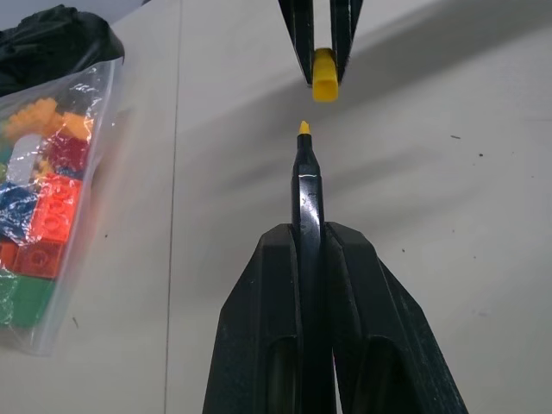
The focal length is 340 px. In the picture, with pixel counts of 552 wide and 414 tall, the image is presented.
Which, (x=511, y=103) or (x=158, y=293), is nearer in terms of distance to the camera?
(x=511, y=103)

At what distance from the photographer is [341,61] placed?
154mm

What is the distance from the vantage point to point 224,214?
0.851 feet

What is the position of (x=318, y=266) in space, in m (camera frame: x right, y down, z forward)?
(0.011, 0.015, 0.086)

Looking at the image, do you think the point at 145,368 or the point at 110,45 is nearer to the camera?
the point at 145,368

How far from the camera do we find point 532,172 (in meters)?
0.176

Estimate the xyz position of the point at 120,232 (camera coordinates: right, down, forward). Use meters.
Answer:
(-0.140, 0.021, 0.305)

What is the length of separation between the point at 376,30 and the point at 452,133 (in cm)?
12.5

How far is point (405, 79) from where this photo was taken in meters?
0.241

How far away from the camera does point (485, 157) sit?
0.191 meters

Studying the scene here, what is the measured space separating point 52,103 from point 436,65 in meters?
0.381

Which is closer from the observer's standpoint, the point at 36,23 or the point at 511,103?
the point at 511,103

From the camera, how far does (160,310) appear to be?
245 millimetres

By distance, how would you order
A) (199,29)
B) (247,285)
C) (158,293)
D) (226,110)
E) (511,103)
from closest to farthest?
(247,285), (511,103), (158,293), (226,110), (199,29)

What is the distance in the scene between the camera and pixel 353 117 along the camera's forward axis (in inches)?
9.64

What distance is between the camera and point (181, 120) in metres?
0.343

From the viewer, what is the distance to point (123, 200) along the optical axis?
12.74 inches

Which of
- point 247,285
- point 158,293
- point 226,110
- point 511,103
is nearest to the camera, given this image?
point 247,285

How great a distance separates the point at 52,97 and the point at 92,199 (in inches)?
5.07

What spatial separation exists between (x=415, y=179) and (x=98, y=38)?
18.24 inches

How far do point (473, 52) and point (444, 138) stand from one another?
72 millimetres

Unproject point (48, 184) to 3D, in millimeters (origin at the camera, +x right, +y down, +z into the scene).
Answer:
(-218, -24, 322)

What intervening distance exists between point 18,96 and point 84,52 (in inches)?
3.94
